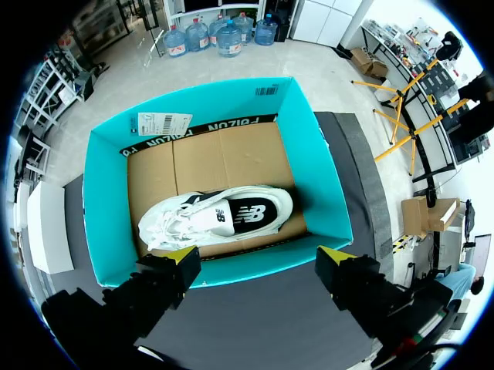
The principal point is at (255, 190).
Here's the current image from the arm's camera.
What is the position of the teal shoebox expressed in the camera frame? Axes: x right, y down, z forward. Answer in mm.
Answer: (-74, -156, 267)
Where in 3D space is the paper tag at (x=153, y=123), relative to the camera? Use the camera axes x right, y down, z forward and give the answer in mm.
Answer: (-204, -128, 247)
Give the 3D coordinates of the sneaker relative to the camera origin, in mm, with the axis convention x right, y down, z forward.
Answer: (-25, 39, 279)
